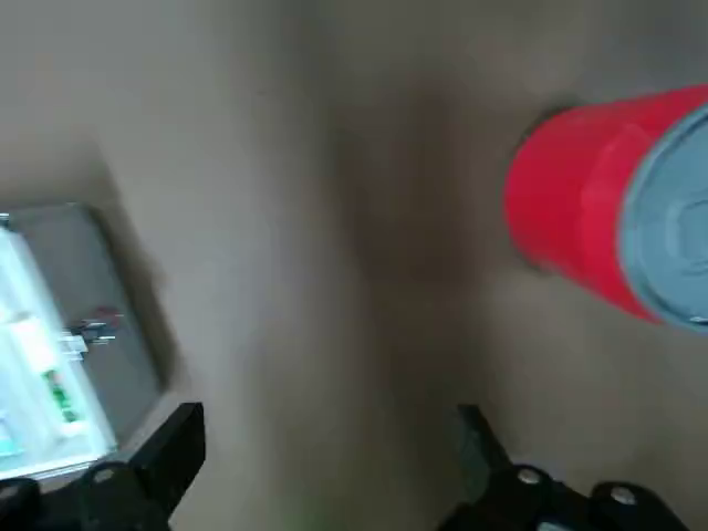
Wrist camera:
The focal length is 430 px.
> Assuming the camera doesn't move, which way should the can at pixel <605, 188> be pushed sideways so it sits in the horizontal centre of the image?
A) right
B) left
B
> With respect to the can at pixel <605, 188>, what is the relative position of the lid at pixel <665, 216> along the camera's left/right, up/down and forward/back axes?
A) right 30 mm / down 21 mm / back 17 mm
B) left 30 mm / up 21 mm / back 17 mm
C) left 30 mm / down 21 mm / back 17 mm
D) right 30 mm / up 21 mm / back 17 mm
A
